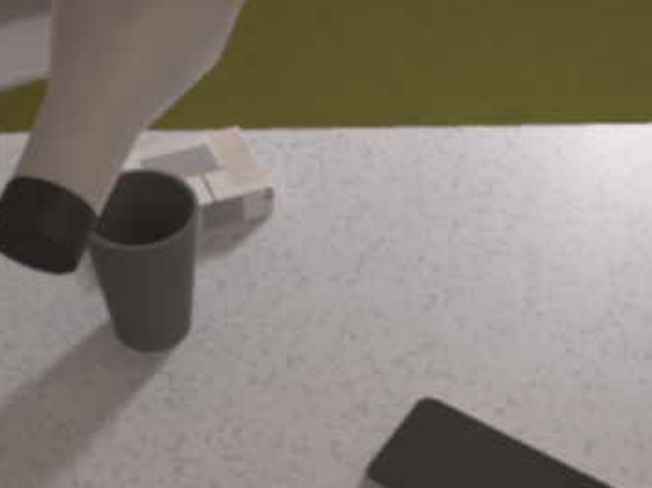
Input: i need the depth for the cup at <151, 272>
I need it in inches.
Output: 28.7 inches
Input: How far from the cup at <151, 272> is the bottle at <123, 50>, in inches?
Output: 12.8 inches
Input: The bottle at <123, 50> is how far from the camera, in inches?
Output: 16.3 inches
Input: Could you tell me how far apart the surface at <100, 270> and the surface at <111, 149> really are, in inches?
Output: 13.3 inches
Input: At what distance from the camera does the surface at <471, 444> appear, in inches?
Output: 28.7 inches
